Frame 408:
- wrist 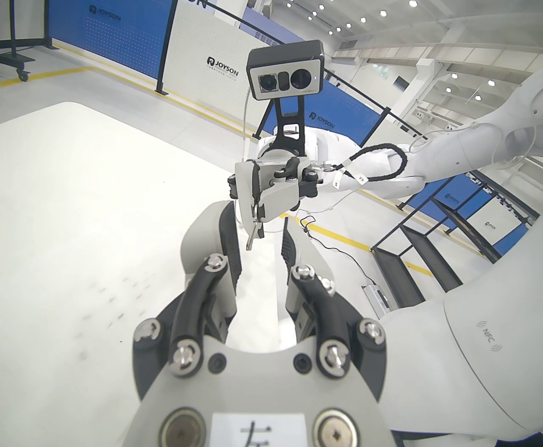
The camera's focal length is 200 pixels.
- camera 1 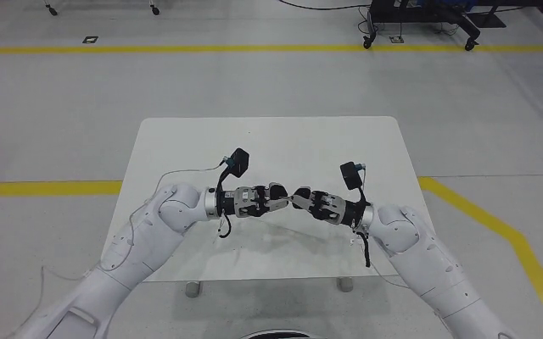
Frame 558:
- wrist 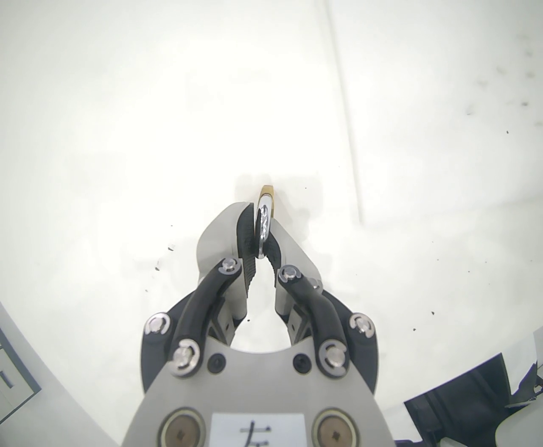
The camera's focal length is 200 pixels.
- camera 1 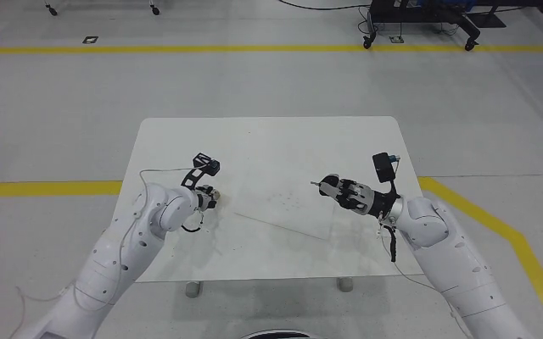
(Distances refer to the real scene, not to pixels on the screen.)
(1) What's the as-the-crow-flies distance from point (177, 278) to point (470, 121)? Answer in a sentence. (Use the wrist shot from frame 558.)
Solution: Point (177, 278) and point (470, 121) sit about 1 ft from each other.
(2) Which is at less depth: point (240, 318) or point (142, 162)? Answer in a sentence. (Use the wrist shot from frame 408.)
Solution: When point (240, 318) and point (142, 162) are compared by distance to the camera, the closer is point (240, 318).
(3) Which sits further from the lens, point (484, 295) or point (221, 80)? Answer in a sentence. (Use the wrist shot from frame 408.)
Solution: In terms of distance to the camera, between point (221, 80) and point (484, 295) the larger belongs to point (221, 80).
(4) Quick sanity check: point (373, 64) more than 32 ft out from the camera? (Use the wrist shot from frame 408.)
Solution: nope
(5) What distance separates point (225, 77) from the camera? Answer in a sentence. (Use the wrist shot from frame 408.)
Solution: From the lens, point (225, 77) is about 8 ft away.
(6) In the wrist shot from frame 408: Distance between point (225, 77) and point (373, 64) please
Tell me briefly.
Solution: Straight-line distance, point (225, 77) to point (373, 64): 15 ft.
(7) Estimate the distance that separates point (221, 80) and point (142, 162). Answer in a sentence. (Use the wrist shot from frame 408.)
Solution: The segment joining point (221, 80) and point (142, 162) has a length of 9 ft.
